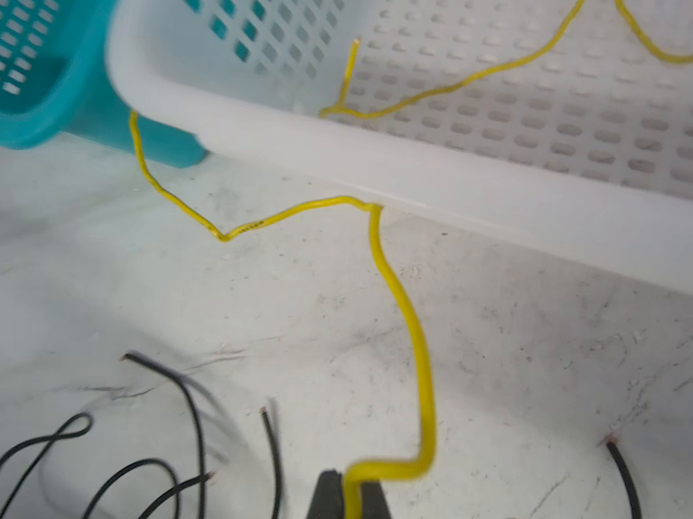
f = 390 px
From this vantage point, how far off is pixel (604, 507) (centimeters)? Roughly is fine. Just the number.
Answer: 15
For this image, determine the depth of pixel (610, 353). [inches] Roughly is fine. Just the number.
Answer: 6
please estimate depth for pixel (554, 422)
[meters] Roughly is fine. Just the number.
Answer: 0.16
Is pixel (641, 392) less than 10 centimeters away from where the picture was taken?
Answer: Nope.
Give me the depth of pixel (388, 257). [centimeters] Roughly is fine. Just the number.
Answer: 20
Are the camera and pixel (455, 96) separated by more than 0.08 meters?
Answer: Yep.
